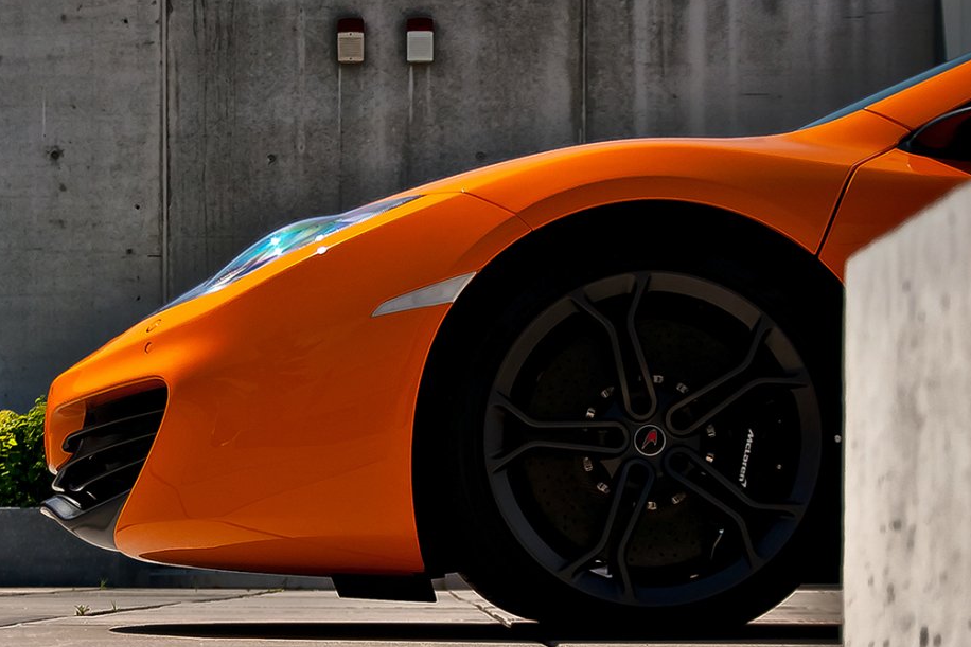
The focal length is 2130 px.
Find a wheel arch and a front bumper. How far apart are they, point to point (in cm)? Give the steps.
Wheel arch: pixel (580, 241), depth ≈ 317.7 cm
Front bumper: pixel (276, 403), depth ≈ 314.9 cm
Gap across the image ≈ 51.3 cm
Depth gap = 317.7 − 314.9 = 2.8 cm
Straight-line distance = √(gap across the image² + depth gap²) = √(51.3² + 2.8²) = 51.4 cm
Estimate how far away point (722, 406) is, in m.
3.131
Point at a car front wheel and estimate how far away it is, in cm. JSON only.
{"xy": [645, 445], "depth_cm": 314.9}
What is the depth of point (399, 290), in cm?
314.5
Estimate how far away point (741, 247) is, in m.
3.162
